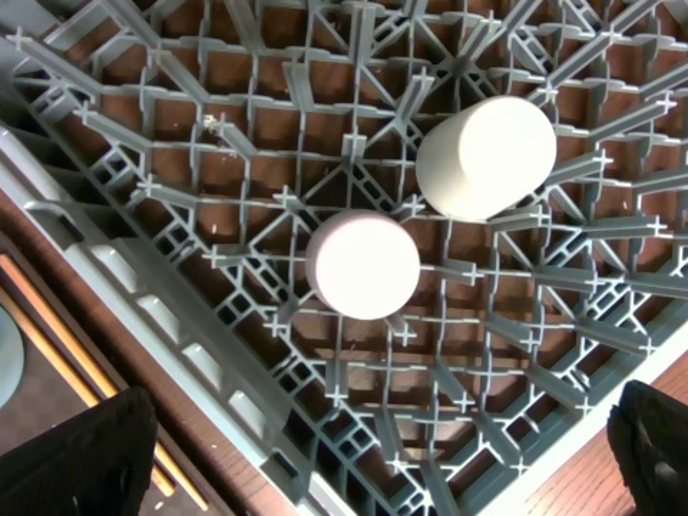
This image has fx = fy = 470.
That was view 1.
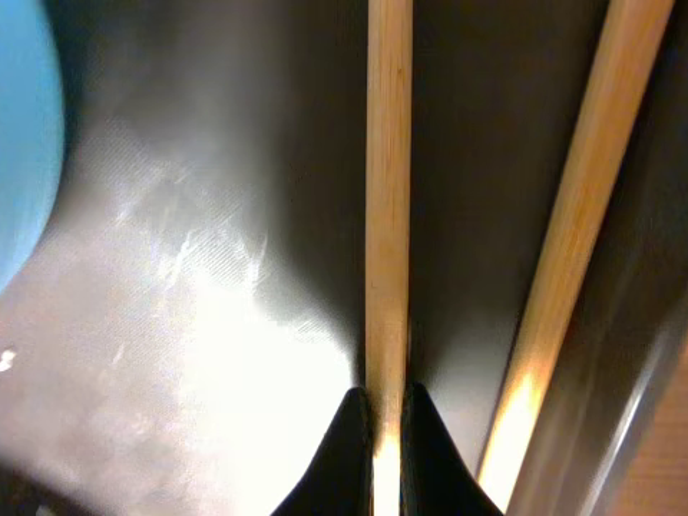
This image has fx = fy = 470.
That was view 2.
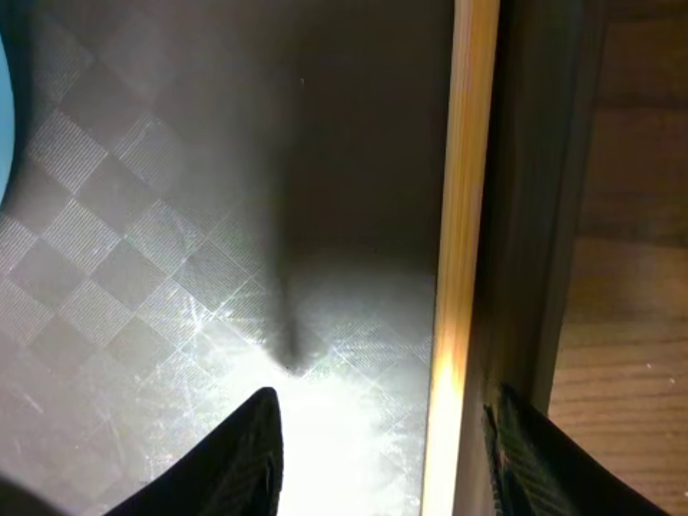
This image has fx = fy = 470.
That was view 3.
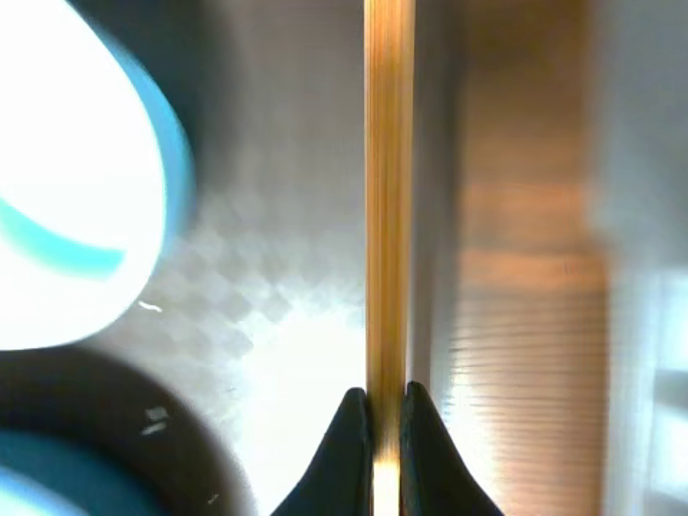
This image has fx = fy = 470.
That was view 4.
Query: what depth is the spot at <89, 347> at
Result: approximately 8.8 in
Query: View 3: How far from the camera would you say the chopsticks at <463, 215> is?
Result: approximately 3.6 in
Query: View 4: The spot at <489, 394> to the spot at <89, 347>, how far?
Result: approximately 7.2 in
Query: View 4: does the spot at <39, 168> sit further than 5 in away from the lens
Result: yes
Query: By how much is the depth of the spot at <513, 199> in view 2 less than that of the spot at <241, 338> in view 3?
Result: 1.1 in
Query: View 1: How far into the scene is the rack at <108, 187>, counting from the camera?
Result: approximately 13.5 in
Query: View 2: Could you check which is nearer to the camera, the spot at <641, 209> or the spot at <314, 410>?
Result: the spot at <641, 209>
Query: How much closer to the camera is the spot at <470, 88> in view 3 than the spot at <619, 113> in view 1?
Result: 10.3 in
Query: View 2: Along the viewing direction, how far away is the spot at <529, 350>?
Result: approximately 3.5 in
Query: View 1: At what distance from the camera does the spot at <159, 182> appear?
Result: approximately 13.3 in
